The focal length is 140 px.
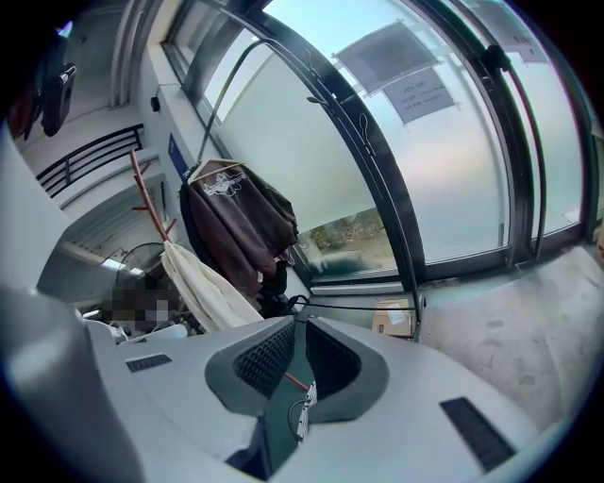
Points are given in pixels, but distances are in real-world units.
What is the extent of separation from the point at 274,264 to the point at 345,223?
55.9 centimetres

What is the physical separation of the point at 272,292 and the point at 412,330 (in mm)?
932

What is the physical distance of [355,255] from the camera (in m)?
1.073

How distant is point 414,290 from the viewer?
462 mm

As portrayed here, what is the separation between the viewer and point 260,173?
106.3 centimetres

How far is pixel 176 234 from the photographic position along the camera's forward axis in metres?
1.549

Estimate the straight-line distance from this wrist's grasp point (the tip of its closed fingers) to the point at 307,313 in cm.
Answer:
125.1

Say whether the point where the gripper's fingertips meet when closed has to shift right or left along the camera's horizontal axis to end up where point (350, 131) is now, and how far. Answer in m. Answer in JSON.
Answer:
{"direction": "right", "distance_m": 0.139}

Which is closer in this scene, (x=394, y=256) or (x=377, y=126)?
(x=377, y=126)

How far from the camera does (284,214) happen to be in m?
0.966

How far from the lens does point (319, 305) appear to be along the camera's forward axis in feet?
3.850

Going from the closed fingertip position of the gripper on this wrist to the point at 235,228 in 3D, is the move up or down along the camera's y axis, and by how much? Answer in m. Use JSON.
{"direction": "up", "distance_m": 0.143}

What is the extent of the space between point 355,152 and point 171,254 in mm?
975

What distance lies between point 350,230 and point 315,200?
32.6cm

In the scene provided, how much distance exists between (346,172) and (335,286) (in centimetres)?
94.2

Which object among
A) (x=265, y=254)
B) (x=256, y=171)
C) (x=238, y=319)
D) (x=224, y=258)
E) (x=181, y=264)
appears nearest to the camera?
(x=181, y=264)

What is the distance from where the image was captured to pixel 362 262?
1074 millimetres

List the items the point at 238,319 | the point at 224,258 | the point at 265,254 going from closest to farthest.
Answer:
the point at 238,319 → the point at 224,258 → the point at 265,254

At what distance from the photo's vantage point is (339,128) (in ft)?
1.885

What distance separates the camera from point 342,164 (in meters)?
0.749

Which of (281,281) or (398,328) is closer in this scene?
(398,328)

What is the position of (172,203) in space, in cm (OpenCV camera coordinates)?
(-212.7, -70.8, 181.0)

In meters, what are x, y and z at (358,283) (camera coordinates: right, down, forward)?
(0.467, 0.309, 1.121)

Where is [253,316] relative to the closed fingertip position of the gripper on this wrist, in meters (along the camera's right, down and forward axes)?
(-0.221, 0.277, 0.506)

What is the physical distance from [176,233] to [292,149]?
183.6 centimetres

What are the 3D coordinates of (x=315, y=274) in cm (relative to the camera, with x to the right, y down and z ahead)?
(14.3, 28.9, 146.0)

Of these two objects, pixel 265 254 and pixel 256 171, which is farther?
pixel 256 171
